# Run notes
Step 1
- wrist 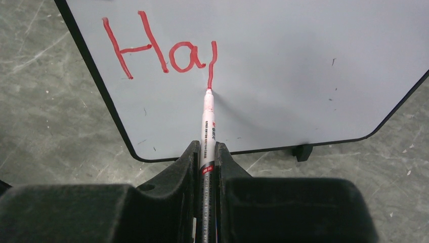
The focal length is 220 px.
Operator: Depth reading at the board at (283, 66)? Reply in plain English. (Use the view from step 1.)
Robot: The camera is 18.5 cm from the board at (283, 66).
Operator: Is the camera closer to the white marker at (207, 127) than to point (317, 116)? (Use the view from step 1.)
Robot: Yes.
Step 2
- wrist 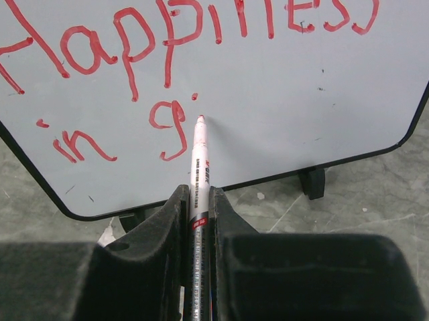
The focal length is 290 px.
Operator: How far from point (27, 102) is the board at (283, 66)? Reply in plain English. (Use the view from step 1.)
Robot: Best guess: 30.8 cm.
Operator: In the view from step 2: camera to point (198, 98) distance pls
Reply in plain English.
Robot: Around 18.8 cm.
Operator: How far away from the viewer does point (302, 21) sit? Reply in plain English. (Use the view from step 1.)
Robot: Somewhere near 15.7 cm.
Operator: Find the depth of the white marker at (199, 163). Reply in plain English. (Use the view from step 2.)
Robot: It's 15.5 cm away.
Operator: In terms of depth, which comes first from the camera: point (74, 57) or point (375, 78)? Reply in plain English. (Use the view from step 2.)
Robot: Closer: point (74, 57)
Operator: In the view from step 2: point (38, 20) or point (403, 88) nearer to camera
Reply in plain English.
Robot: Going with point (38, 20).
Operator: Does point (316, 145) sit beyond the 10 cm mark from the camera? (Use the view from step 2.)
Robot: Yes.
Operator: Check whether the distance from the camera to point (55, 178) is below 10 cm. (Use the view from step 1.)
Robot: No.
